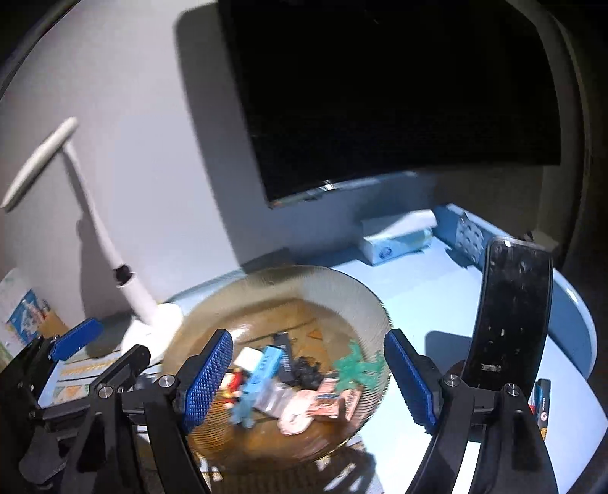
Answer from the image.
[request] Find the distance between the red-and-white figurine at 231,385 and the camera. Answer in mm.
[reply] 215 millimeters
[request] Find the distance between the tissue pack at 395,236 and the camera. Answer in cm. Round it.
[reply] 39 centimeters
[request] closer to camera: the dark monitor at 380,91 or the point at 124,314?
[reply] the dark monitor at 380,91
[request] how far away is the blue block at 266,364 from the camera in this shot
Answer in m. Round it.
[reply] 0.25 meters
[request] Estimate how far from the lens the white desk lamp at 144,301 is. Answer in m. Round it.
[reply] 0.36 meters
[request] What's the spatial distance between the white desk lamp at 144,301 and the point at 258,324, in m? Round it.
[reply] 0.23 meters
